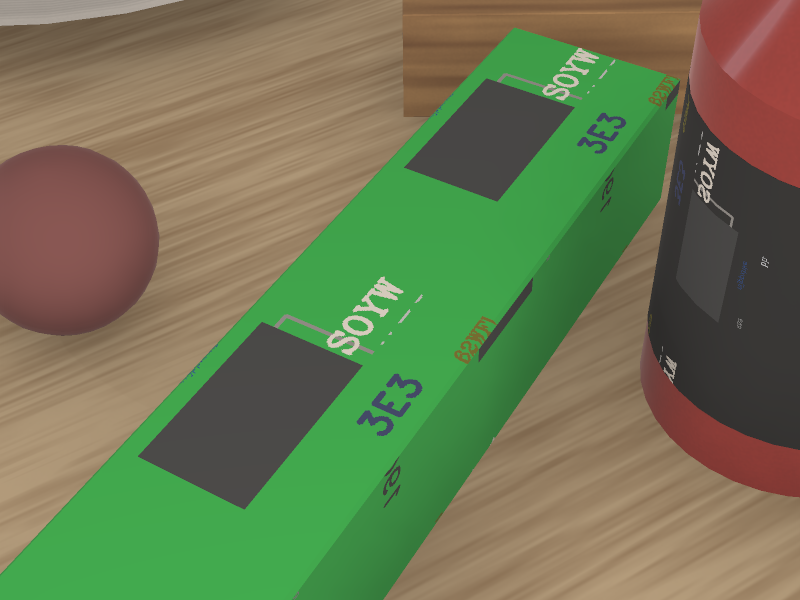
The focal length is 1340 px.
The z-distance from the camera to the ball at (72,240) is 282 millimetres.
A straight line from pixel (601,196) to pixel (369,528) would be 97 millimetres long.
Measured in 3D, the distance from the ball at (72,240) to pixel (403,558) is 96 millimetres.
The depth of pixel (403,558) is 261 millimetres.
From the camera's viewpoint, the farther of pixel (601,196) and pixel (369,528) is pixel (601,196).
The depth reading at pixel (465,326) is 258 millimetres.
